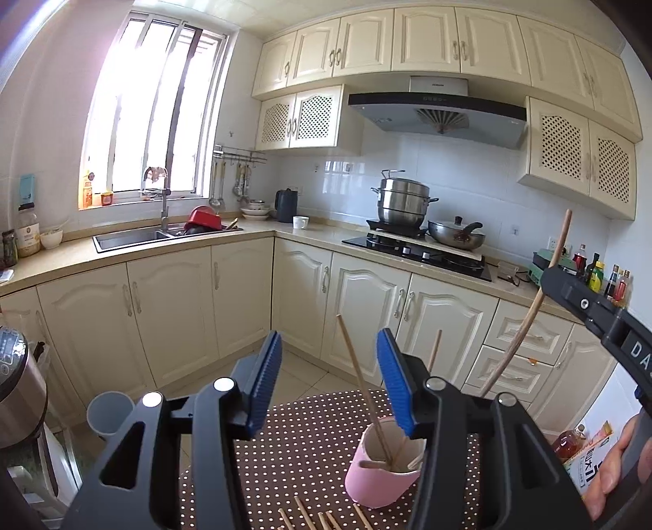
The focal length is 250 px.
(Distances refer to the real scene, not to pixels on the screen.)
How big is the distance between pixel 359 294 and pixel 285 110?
55.39 inches

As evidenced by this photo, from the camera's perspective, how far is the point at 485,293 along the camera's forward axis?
876 mm

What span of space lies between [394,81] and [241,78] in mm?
1148

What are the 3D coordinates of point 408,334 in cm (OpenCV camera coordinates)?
(37.8, 29.0, 111.2)

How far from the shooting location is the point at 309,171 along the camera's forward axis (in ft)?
6.27

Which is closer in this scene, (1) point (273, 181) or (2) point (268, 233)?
(2) point (268, 233)

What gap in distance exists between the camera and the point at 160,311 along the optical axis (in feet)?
3.01

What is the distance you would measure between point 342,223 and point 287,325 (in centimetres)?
84.6

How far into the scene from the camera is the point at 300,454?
0.930 feet

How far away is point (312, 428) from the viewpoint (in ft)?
1.09

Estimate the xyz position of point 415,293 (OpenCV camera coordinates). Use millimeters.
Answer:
(382, 89, 1054)

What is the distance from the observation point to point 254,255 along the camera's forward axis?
134.2cm

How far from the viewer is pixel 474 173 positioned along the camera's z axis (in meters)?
1.25

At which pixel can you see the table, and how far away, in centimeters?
(301, 457), 27.9 centimeters

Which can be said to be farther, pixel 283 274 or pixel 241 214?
pixel 241 214

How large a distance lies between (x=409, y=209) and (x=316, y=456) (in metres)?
1.18

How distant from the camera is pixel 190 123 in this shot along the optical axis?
52.86 inches

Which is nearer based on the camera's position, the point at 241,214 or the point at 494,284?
the point at 494,284
